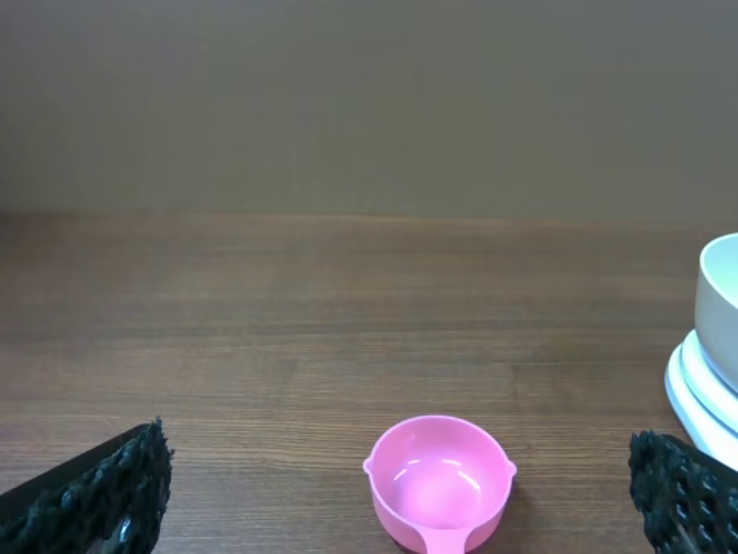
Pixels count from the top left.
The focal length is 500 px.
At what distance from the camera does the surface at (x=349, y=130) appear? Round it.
0.58 m or so.
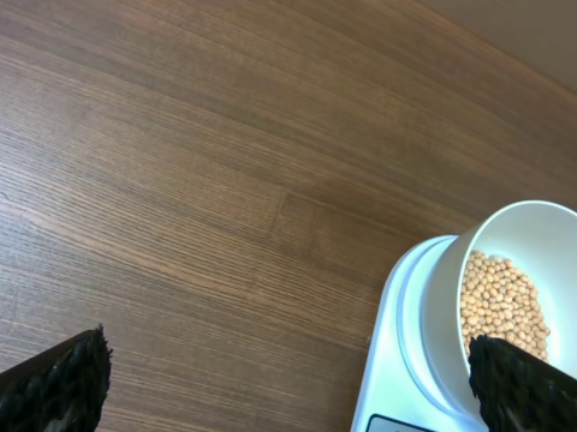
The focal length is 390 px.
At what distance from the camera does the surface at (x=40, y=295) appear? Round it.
0.25 m or so.
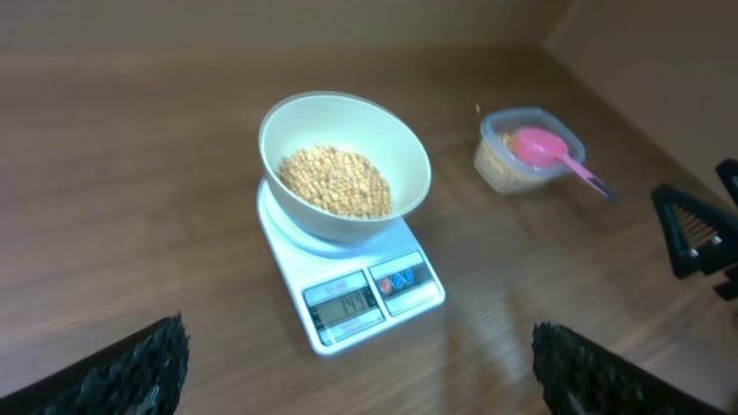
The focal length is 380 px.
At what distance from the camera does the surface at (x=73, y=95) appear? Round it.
0.44 m or so.
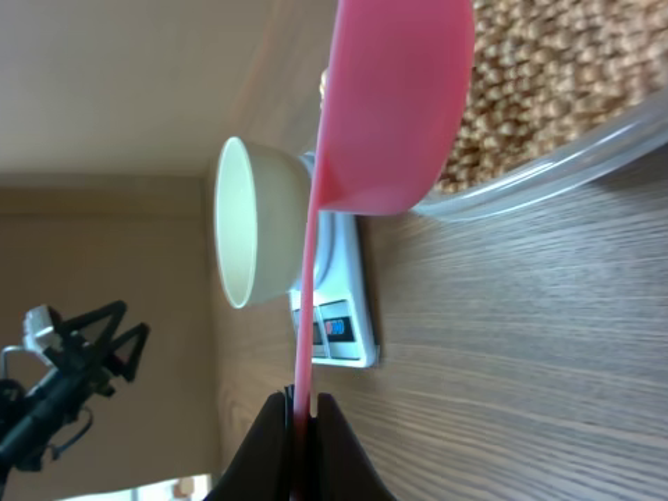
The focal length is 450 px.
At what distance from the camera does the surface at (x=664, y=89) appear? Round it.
0.13 m or so.
